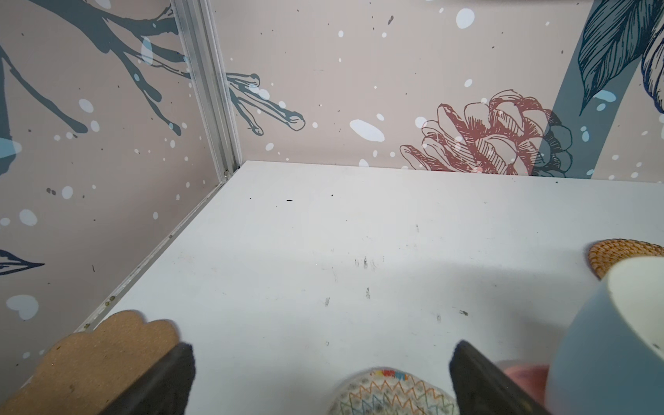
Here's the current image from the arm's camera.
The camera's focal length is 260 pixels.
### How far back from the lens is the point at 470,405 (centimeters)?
8.7 cm

